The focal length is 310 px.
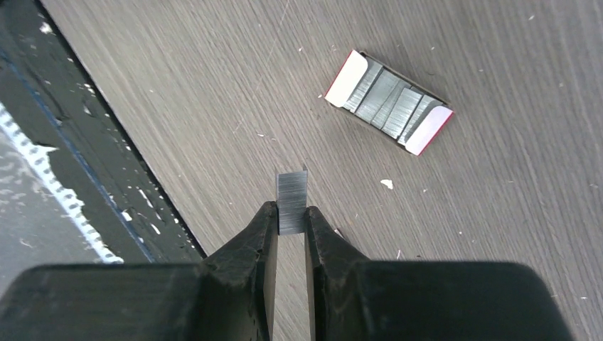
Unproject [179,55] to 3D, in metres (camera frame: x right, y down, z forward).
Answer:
(-0.091, -0.092, 0.235)

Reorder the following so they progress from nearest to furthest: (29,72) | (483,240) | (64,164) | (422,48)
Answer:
(422,48), (483,240), (29,72), (64,164)

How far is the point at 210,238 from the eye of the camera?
299 mm

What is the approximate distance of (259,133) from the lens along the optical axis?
244mm

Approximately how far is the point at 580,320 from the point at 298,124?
10.49 inches

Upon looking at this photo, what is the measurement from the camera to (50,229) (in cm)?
35.0

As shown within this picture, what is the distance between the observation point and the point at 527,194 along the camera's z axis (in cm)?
21.2

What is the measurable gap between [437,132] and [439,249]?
10.1 cm

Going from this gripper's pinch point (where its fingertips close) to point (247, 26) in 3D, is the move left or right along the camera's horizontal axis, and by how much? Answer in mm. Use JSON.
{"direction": "left", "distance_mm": 33}

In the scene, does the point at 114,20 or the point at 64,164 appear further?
the point at 64,164

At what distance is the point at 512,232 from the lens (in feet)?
0.736

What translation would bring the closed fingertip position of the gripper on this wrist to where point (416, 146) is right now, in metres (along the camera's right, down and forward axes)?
(0.081, -0.036, 0.052)

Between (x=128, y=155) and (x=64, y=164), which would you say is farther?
(x=64, y=164)

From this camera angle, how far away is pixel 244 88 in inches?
9.15

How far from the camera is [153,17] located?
22.8 centimetres

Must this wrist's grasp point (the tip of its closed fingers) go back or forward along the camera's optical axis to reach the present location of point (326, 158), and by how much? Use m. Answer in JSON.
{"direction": "forward", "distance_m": 0.089}

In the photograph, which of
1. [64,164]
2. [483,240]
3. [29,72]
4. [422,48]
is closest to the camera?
[422,48]

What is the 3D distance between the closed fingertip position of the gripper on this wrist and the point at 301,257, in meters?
0.143

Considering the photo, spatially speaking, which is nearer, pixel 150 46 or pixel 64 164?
pixel 150 46

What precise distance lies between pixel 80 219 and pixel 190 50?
0.234 meters

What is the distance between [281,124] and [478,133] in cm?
13.8

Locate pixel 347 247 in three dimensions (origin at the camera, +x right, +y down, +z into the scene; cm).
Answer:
(1.5, 2.2, 9.1)

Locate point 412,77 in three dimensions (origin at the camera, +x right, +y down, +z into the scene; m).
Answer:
(0.075, -0.064, 0.202)

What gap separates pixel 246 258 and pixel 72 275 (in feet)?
0.167

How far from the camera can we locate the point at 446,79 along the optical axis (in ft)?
0.647

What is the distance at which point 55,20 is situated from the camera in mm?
250

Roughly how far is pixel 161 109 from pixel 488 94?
0.244 m
